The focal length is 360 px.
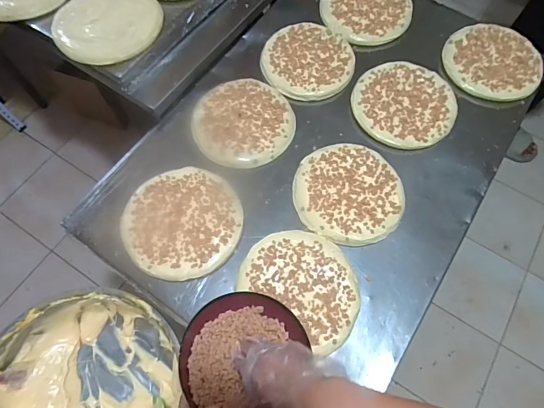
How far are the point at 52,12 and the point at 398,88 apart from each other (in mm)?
707

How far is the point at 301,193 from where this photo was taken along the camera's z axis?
25.63 inches

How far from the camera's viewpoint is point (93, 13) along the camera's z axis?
69.0cm

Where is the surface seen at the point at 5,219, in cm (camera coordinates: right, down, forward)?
(-102.6, 5.9, 138.2)

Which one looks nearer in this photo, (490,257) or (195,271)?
(195,271)

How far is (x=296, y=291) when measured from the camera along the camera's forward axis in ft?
1.889

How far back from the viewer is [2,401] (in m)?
0.676

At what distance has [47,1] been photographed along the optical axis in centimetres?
71.0

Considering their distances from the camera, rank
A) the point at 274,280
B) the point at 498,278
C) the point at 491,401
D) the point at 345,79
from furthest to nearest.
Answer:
the point at 498,278
the point at 491,401
the point at 345,79
the point at 274,280

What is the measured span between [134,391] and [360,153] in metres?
0.666

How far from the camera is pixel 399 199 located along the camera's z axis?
63.9 centimetres

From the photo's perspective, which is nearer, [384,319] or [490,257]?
[384,319]

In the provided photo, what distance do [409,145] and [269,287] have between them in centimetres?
38.2

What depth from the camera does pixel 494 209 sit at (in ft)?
4.662

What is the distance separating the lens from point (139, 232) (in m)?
0.604

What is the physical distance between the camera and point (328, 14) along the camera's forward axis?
0.802m

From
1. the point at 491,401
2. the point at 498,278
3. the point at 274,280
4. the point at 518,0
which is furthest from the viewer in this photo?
the point at 518,0

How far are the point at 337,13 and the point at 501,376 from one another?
1.208 metres

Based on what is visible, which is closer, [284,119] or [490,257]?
[284,119]

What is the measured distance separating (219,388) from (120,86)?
550mm

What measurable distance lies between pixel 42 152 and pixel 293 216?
130.2cm

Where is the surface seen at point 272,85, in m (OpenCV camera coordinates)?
(0.001, -0.242, 0.737)

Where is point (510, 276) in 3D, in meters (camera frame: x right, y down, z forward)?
(0.852, 0.259, 1.284)
